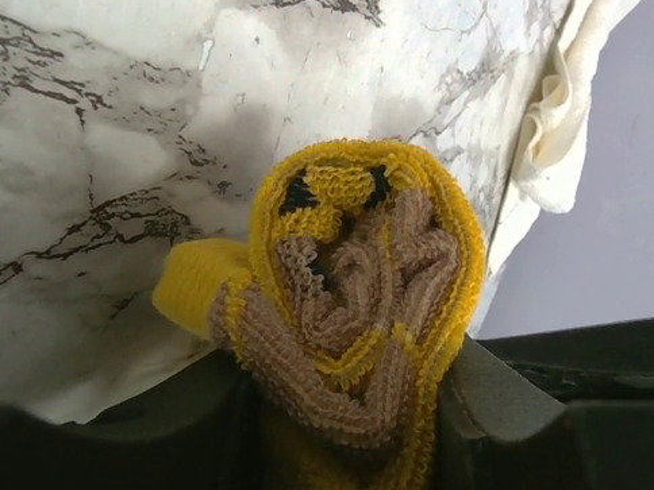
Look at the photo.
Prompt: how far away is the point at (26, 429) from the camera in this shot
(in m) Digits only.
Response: 0.037

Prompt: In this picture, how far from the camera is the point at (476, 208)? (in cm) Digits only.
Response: 41.7

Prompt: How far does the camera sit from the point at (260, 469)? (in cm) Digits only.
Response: 8.3

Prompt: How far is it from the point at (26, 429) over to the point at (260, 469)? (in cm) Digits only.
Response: 5.2

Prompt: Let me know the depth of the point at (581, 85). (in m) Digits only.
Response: 0.434

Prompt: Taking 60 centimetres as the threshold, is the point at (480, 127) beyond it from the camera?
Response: nope

